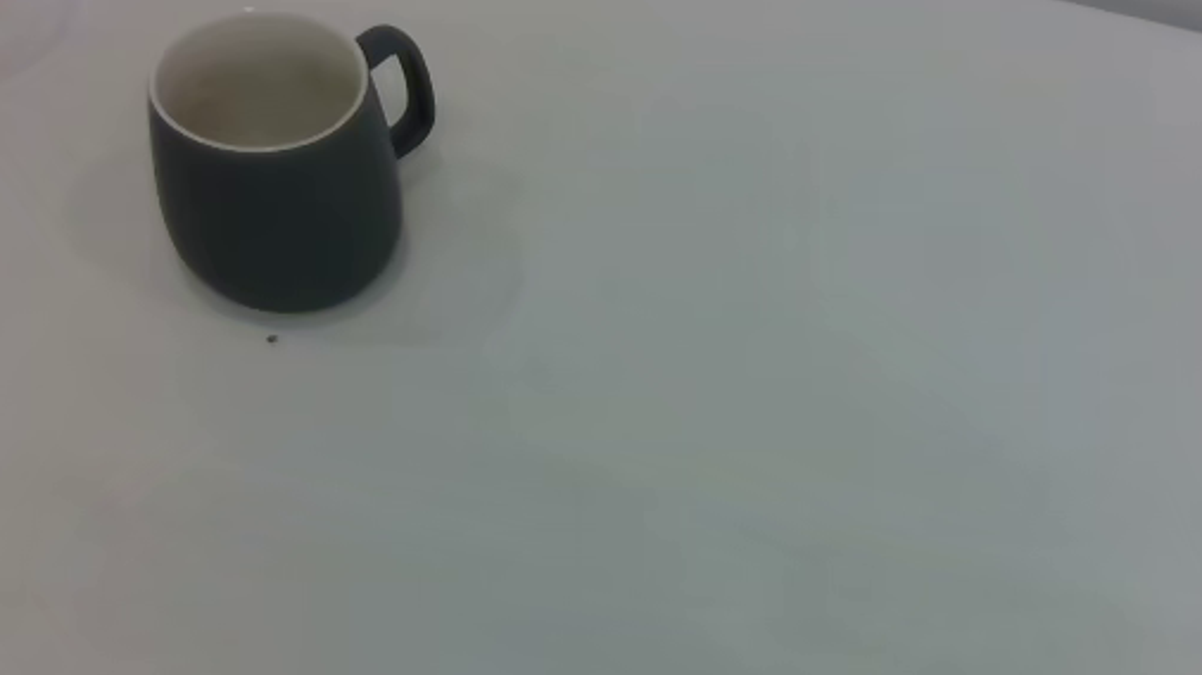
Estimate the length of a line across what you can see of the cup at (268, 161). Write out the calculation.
Real size ≈ 9.2 cm
Opposite edges: (152, 147), (397, 177)
Apparent size = √((397 - 152)² + (177 - 147)²) = 247 px
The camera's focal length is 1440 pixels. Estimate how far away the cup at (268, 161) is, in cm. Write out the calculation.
Depth = focal length × real size / apparent size = 1440 × 9.2 / 247 = 53.6 cm
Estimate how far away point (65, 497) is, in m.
0.543
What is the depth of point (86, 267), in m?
0.601
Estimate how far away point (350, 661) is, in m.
0.515
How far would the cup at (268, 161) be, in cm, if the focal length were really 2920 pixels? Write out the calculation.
Depth = focal length × real size / apparent size = 2920 × 9.2 / 247 = 108.8 cm
